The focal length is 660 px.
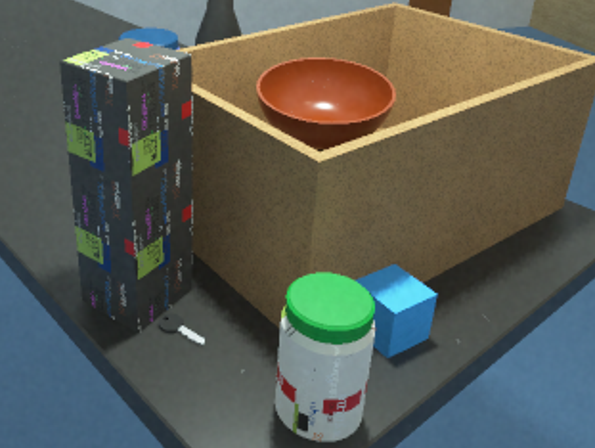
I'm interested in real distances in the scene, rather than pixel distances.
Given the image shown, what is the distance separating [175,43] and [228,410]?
1.582ft

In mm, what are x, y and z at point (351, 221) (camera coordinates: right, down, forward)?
(39, -4, 524)

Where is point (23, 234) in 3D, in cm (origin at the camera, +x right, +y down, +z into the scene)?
(-27.9, 1.2, 64.9)

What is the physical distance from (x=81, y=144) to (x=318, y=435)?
265mm

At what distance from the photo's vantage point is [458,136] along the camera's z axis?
0.573 metres

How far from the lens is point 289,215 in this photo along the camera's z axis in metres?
0.511

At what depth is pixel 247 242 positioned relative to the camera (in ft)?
1.866

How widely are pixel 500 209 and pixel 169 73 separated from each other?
1.214 ft

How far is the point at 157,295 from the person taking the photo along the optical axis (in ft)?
1.824

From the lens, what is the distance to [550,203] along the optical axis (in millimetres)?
756

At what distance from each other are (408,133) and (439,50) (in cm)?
33.1

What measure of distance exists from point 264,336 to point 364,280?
93 mm

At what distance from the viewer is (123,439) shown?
153.6cm

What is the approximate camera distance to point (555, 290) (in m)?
0.656

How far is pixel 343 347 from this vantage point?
43.8cm

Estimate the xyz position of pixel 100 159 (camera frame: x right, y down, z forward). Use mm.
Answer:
(-147, -47, 478)

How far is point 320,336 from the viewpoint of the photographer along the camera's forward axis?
432 millimetres
